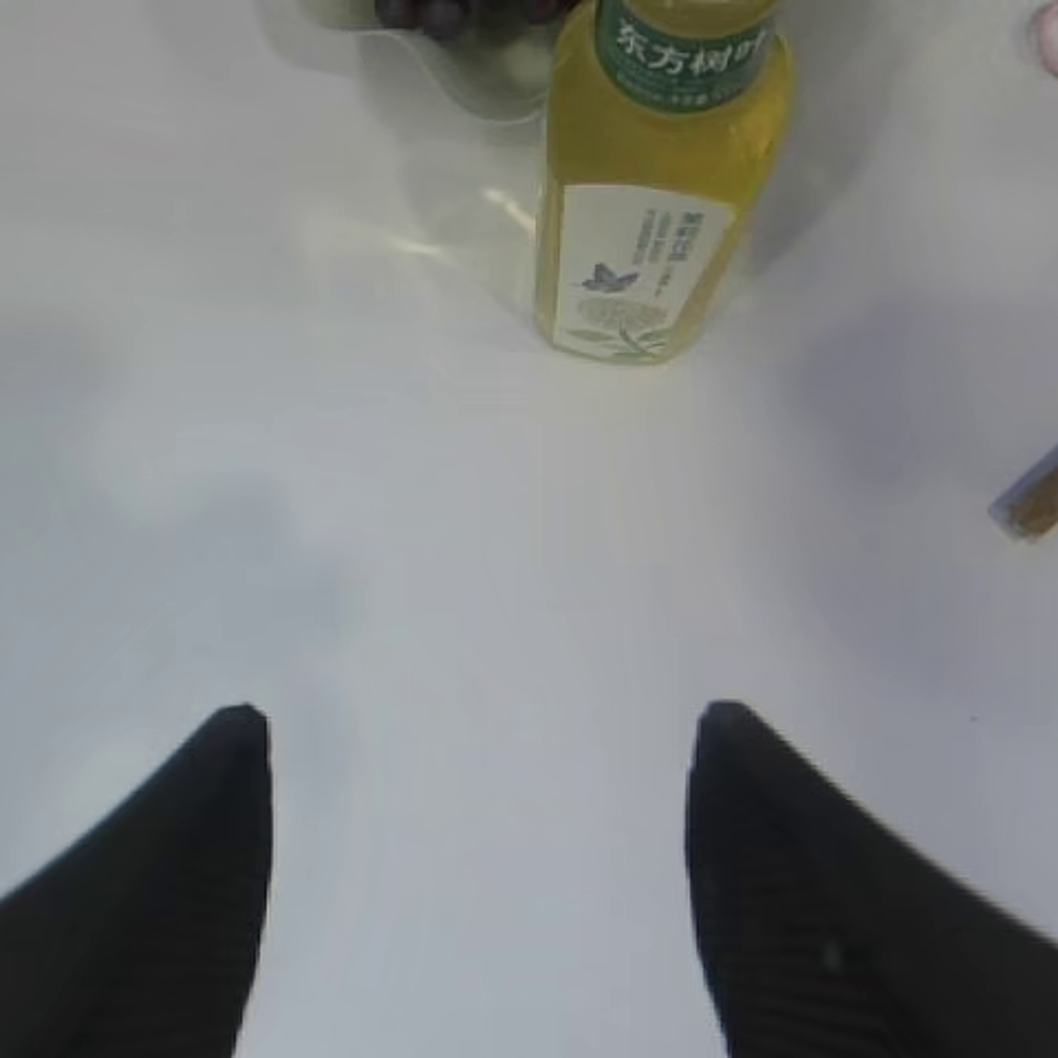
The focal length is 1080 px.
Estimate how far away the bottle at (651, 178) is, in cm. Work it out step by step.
True size ≈ 5.2 cm
Edge pixels: (548, 172), (762, 186)
Apparent size = √((762 - 548)² + (186 - 172)²) = 214 px
Depth = focal length × true size / apparent size = 1080 × 5.2 / 214 = 26.2 cm
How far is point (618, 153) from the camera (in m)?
0.259
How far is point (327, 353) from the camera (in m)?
0.391
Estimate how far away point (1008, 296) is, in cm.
38.7
